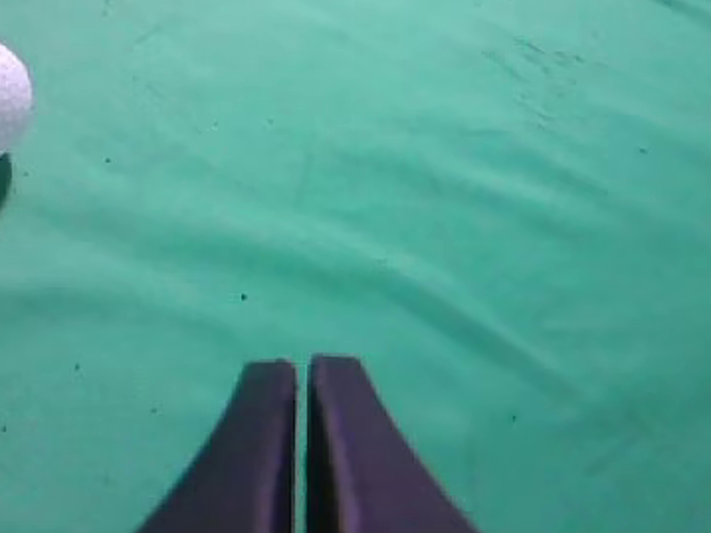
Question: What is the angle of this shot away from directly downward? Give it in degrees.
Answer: approx. 39°

